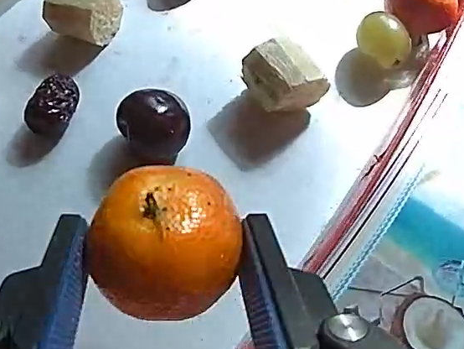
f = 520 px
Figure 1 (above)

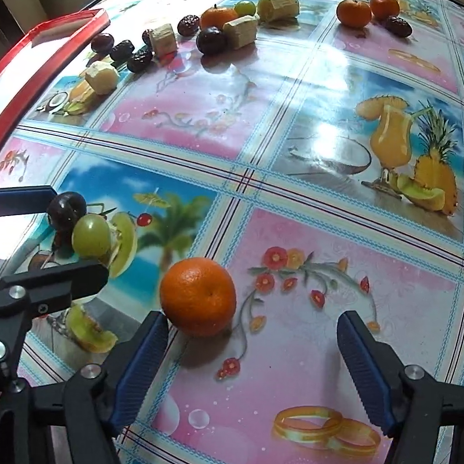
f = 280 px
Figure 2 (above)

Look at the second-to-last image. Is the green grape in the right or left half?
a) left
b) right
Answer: b
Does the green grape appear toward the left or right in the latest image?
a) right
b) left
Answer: b
